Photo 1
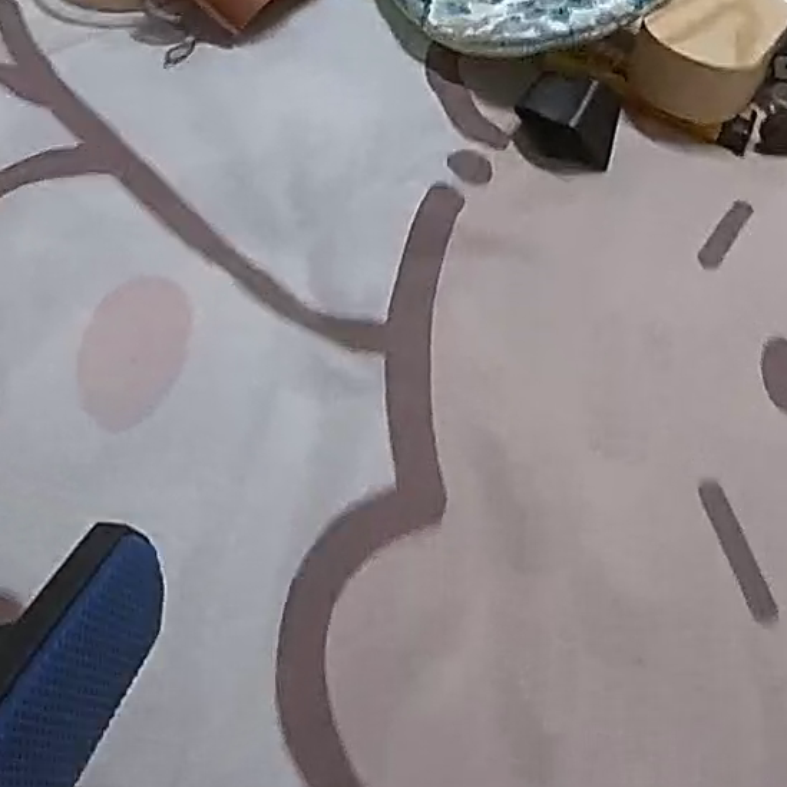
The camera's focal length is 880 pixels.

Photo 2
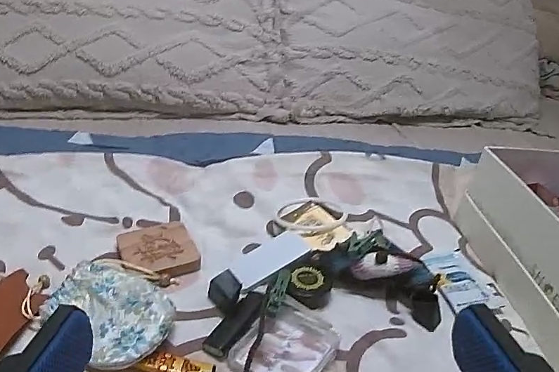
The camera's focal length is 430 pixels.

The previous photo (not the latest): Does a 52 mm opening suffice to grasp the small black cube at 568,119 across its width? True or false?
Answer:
True.
